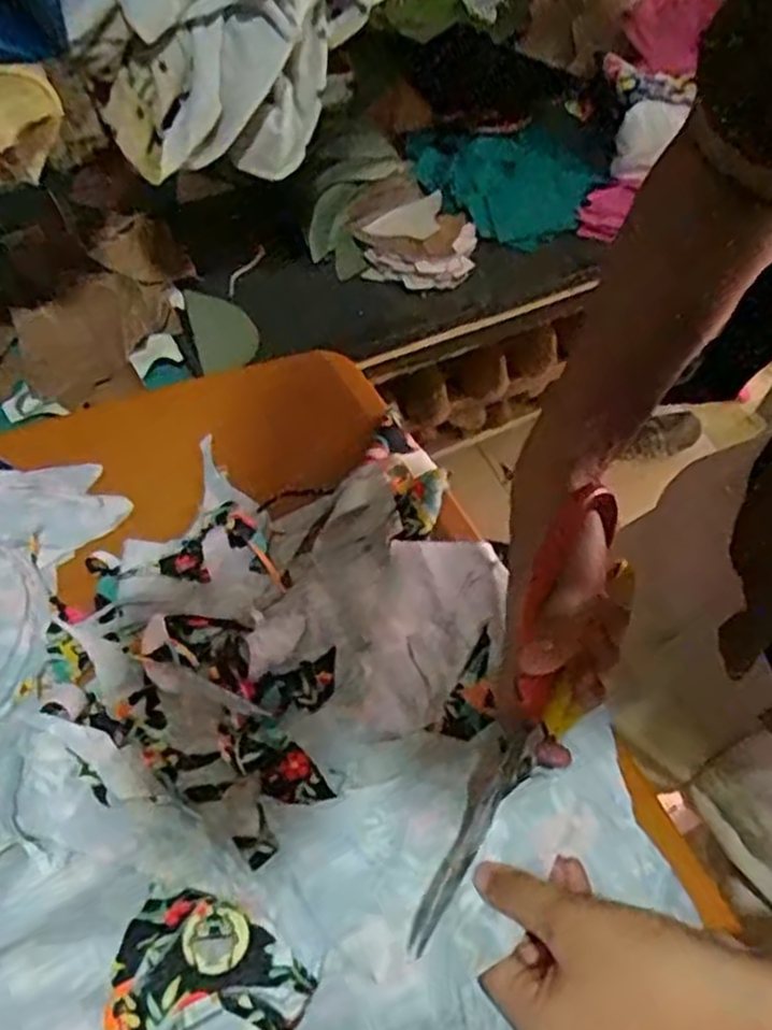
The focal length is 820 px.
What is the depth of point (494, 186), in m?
0.795
